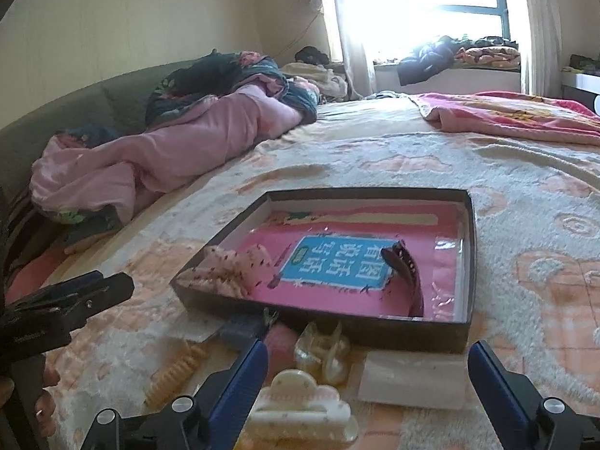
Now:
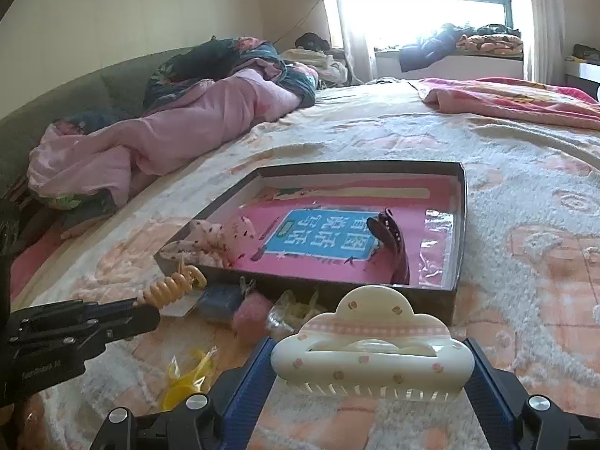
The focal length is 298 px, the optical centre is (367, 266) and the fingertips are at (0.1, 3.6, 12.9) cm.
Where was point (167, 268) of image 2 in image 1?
[183, 295]
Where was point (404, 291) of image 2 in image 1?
[421, 322]
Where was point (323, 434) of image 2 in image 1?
out of view
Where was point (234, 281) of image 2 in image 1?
[256, 312]
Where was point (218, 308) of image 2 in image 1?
[242, 338]
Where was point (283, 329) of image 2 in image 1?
[310, 360]
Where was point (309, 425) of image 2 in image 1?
[340, 449]
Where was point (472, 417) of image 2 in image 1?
[486, 435]
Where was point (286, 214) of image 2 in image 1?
[298, 241]
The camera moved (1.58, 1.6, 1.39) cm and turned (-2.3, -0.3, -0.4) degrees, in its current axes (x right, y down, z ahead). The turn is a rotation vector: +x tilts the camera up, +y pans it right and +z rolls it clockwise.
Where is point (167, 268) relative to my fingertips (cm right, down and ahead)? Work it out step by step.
In image 1: (183, 295)
Lens distortion: too large to triangulate
Estimated depth: about 26.3 cm
Right of the camera: about -21.1 cm
Down from the camera: about 0.2 cm
From the fingertips = (right, down, depth) - fingertips = (-21.1, 0.2, 26.3) - (0.1, 3.6, 12.9) = (-21.2, -3.4, 13.4) cm
Is that point where the fingertips would close? no
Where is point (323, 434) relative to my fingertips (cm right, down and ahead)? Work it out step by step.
In image 1: out of view, so can't triangulate
Estimated depth: about 14.3 cm
Right of the camera: about -2.4 cm
Down from the camera: about 9.2 cm
From the fingertips = (right, down, depth) - fingertips = (-2.4, 9.2, 14.3) - (0.1, 3.6, 12.9) = (-2.5, 5.6, 1.4) cm
Is that point where the fingertips would close? no
